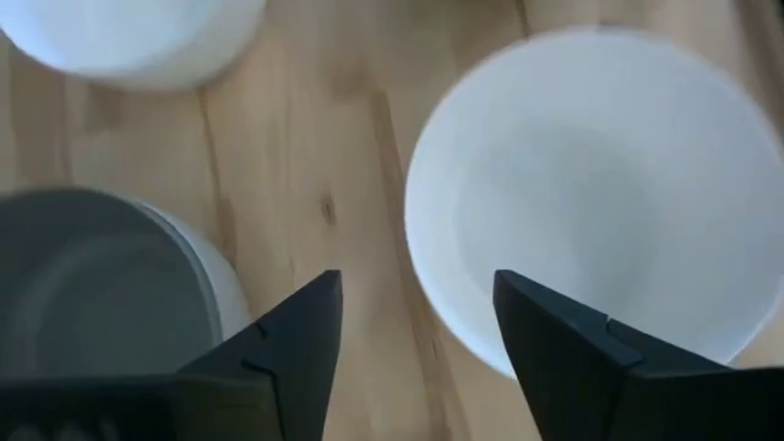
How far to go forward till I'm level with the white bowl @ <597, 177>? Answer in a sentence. Counting only the direction the gripper points, the white bowl @ <597, 177> is ahead of the jaw tips by 4.9 in.
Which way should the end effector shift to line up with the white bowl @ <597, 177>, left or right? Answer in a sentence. With the gripper as reference, the white bowl @ <597, 177> sits to the right.
